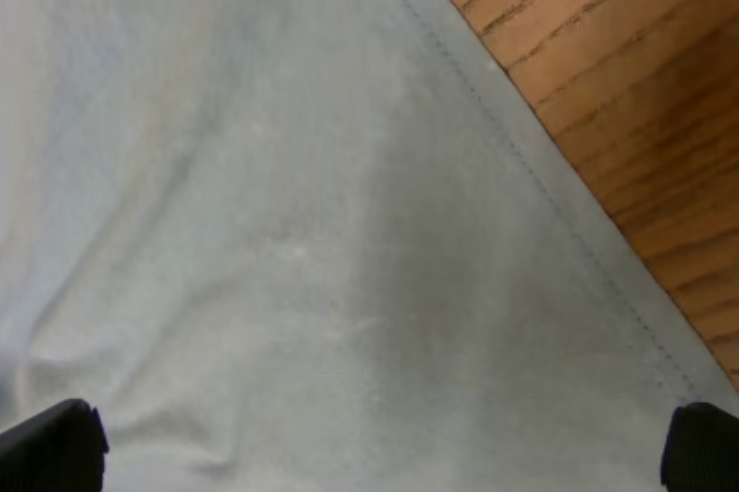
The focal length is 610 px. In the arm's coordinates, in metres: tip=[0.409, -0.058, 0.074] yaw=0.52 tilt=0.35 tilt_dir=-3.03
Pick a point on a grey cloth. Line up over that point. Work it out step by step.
Grey cloth: pixel (213, 211)
Going straight down, the gripper lands at: (478, 257)
Gap right in the image ~ -0.086 m
Gap up in the image ~ 0.004 m
Image right, in the arm's axes = (cos(yaw), sin(yaw)) = (cos(0.52), sin(0.52)) = (0.868, 0.497)
Image up, in the arm's axes = (-sin(yaw), cos(yaw)) = (-0.497, 0.868)
Move = gap right * image right + gap up * image up = -0.086 * (0.868, 0.497) + 0.004 * (-0.497, 0.868) = (-0.077, -0.039) m
Goal = tip + move = (0.409, -0.058) + (-0.077, -0.039) = (0.332, -0.097) m
Distance to move = sqrt((-0.077)**2 + (-0.039)**2) = 0.086 m
Lined up to begin with (within 0.02 m)? 0.086 >= 0.02, so no
